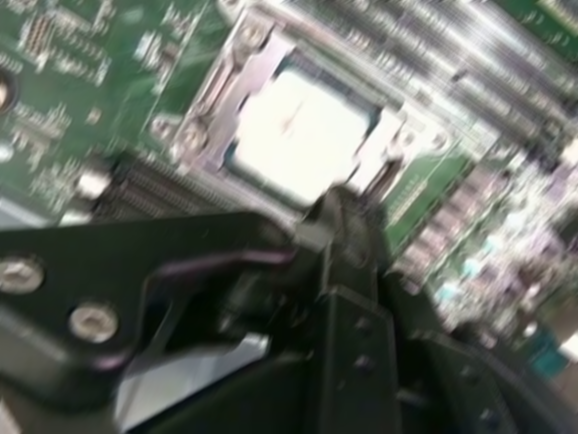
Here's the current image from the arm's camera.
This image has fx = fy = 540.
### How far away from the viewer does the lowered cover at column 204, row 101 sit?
204 mm.

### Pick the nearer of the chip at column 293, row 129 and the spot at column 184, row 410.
The spot at column 184, row 410.

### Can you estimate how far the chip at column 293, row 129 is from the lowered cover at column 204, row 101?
35 mm.

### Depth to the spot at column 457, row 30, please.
190 mm.

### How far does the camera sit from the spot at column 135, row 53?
204 mm.

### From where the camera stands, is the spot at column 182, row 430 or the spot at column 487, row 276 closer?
The spot at column 182, row 430.

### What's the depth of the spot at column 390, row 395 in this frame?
76 mm.

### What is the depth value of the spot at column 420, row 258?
228 mm.

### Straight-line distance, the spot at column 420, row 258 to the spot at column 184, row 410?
174 mm.

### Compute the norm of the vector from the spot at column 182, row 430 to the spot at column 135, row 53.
170 mm.

